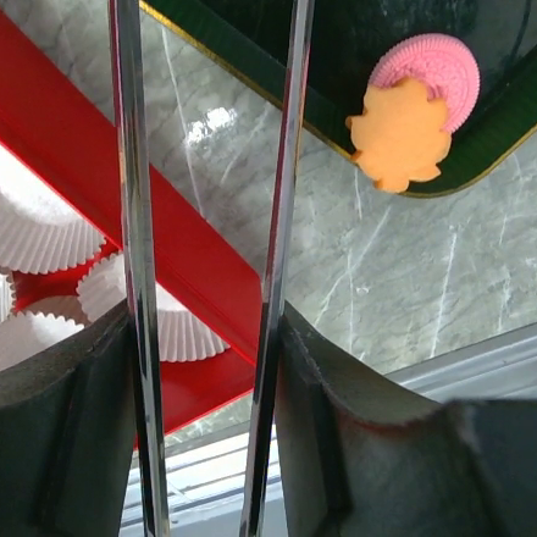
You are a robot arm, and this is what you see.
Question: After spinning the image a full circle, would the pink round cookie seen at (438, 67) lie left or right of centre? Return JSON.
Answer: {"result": "right"}

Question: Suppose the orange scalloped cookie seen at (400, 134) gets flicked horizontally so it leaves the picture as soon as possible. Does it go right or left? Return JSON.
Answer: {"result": "right"}

